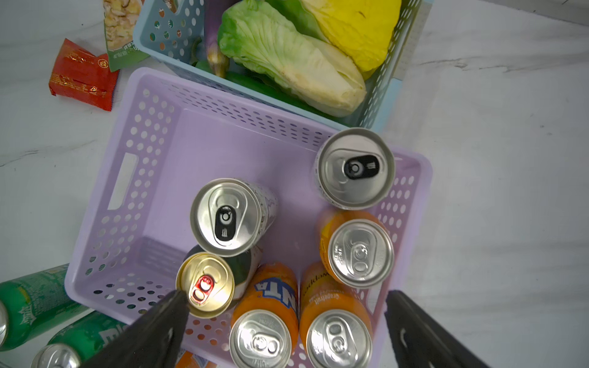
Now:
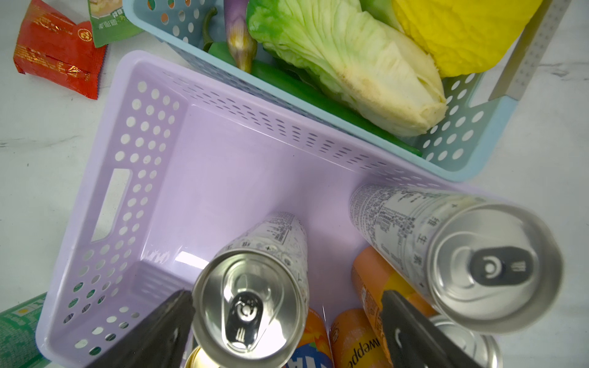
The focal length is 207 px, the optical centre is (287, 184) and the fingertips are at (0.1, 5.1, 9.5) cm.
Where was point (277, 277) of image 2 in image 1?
[242, 194]
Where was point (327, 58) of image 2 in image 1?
[271, 62]
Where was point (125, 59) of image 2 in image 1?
[133, 73]
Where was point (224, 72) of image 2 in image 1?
[205, 79]
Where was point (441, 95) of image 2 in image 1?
[360, 83]
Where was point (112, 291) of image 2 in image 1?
[122, 259]
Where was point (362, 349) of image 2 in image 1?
[317, 278]
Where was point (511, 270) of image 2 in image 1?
[367, 168]
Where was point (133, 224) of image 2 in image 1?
[139, 203]
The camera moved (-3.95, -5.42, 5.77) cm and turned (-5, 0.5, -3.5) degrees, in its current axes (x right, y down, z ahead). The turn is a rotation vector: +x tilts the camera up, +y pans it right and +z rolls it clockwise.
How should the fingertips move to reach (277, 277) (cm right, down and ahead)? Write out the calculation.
In image 1: (242, 194)
Lens distortion: small
Corrected for the turn = (242, 194) rotated by (5, -0.5, 3.5) degrees = (240, 173)
Parallax in y = 173 - 277 = -104 px
Pixels from centre = 173 - 184 = -11 px
Depth = (focal length * move down - pixels from centre * move ahead) / parallax = (207 * (-5.42) - (-11) * 5.77) / (-104) = (-1121.94 - (-63.47)) / (-104) = -1058.47 / (-104) = 10.2 cm
Right of the camera: about -0.5 cm
Down from the camera: about 4.3 cm
Offset = (right, down, depth) - fingertips = (-0.5, 4.3, 10.2) - (0.1, 5.1, 9.5) = (-0.6, -0.8, 0.7) cm
Between the fingers? maybe
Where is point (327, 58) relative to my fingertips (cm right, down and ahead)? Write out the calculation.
In image 1: (271, 62)
Lens distortion: small
Corrected for the turn = (271, 62) rotated by (5, -0.5, 3.5) degrees = (277, 35)
Parallax in x = 277 - 327 = -50 px
Pixels from centre = 277 - 287 = -10 px
Depth = (focal length * move right - pixels from centre * move ahead) / parallax = (207 * (-3.95) - (-10) * 5.77) / (-50) = (-817.65 - (-57.7)) / (-50) = -759.95 / (-50) = 15.2 cm
Right of the camera: about 2.9 cm
Down from the camera: about -8.6 cm
Offset = (right, down, depth) - fingertips = (2.9, -8.6, 15.2) - (0.1, 5.1, 9.5) = (2.8, -13.7, 5.7) cm
Between the fingers? no
